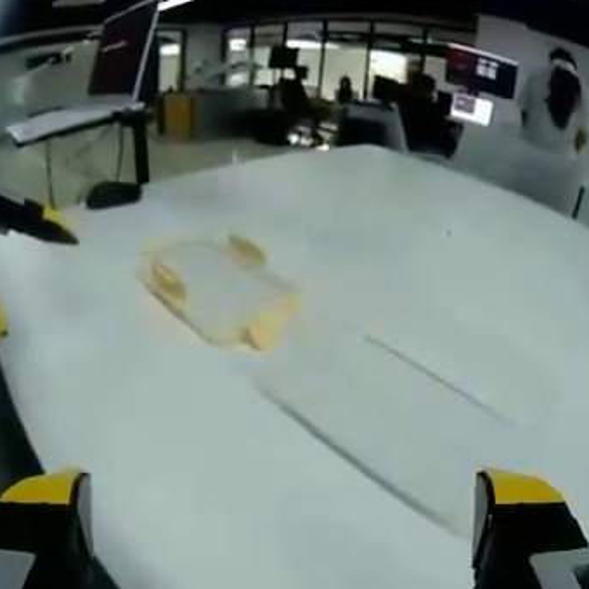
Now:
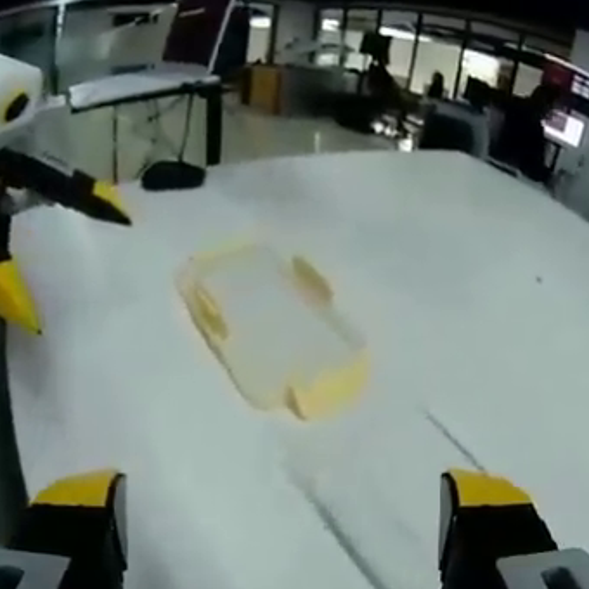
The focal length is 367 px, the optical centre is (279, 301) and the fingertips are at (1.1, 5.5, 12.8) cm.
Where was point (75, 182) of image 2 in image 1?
[26, 209]
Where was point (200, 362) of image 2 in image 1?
[164, 323]
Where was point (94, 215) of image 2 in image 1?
[44, 238]
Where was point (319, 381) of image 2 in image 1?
[268, 320]
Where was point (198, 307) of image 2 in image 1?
[156, 281]
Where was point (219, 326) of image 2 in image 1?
[177, 291]
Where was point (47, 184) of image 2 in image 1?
[1, 213]
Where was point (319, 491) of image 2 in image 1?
[281, 395]
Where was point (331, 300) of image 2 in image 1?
[269, 264]
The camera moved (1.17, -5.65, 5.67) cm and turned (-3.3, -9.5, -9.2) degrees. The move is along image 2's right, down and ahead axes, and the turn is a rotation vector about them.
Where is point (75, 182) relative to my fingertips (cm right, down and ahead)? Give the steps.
Same point in image 1: (26, 209)
Lens distortion: too large to triangulate
Depth by eye ≈ 25.1 cm
Right of the camera ≈ -16.4 cm
Down from the camera ≈ -9.6 cm
From the fingertips = (right, down, depth) - fingertips = (-16.4, -9.6, 25.1) - (1.1, 5.5, 12.8) = (-17.5, -15.1, 12.3) cm
Between the fingers? no
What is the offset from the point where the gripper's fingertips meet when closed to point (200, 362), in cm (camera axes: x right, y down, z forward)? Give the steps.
Same point in image 1: (164, 323)
Lens distortion: small
With the camera's turn undone = (164, 323) rotated by (3.3, 9.5, 9.2) degrees = (228, 288)
Parallax in y = 288 - 362 = -74 px
Pixels from centre = 288 - 301 = -13 px
Depth = (focal length × move down - pixels from centre × move ahead) / parallax = (367 × (-5.65) - (-13) × 5.67) / (-74) = (-2073.55 - (-73.71)) / (-74) = -1999.84 / (-74) = 27.0 cm
Right of the camera ≈ -6.0 cm
Down from the camera ≈ 4.6 cm
From the fingertips = (right, down, depth) - fingertips = (-6.0, 4.6, 27.0) - (1.1, 5.5, 12.8) = (-7.1, -0.9, 14.2) cm
Between the fingers? no
